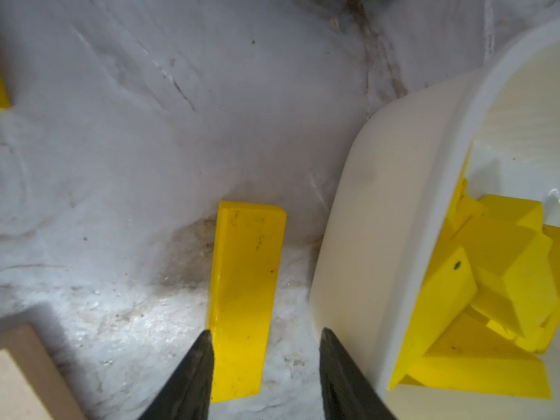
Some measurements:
Operator: What's the spatial distance between the surface at [247, 282] and the surface at [287, 317] (centimetres)?
Robot: 4.3 centimetres
Operator: Find which of the surface at [181, 109] and the surface at [363, 117] lies farther from the camera.
Robot: the surface at [363, 117]
Operator: What distance separates the surface at [289, 266] from the camera (centimetres)?
Robot: 12.7 centimetres
Operator: How far back from the lens is the surface at [247, 282] (centimetres)?
Robot: 10.5 centimetres
Operator: How much distance separates the camera from the surface at [507, 309] (centimetres)?
Robot: 10.9 centimetres
